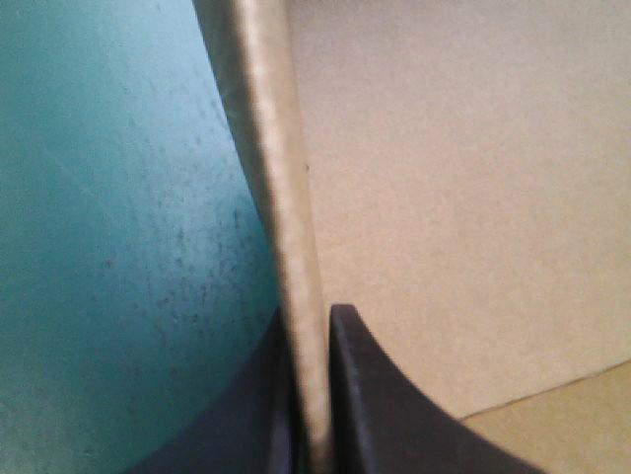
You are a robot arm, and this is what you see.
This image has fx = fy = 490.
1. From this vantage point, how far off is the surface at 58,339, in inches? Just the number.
9.9
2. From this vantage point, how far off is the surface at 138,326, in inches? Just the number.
10.2
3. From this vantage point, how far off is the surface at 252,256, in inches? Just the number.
10.9
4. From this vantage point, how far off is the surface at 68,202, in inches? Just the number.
10.6
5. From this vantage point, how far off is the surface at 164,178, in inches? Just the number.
11.1
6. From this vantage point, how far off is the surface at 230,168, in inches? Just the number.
11.4
